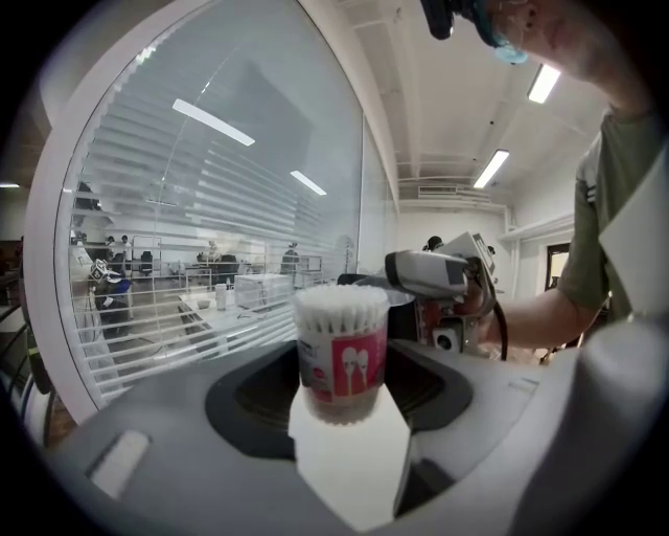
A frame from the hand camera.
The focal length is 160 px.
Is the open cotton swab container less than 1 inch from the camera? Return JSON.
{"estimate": false}
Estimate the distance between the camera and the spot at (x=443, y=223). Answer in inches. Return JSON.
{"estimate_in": 146.5}
